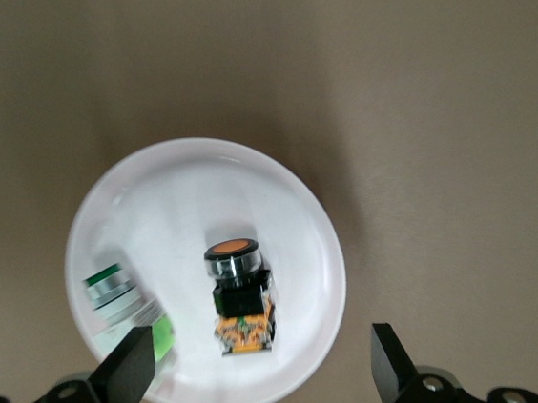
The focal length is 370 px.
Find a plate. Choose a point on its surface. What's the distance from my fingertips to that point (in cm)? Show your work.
Where the fingertips would meet: pixel (262, 331), depth ~ 16.4 cm
Plate: pixel (183, 195), depth ~ 24.4 cm
Forward = object depth - fingertip depth = 24.4 - 16.4 = 8.0 cm
Right of the fingertips ~ -5.7 cm
Down from the fingertips ~ -6.0 cm
Total distance = sqrt(forward**2 + right**2 + down**2) = sqrt(8.0**2 + (-5.7)**2 + (-6.0)**2) = 11.5 cm
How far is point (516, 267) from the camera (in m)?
0.239
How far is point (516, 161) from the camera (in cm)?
23.1
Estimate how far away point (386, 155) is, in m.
0.238
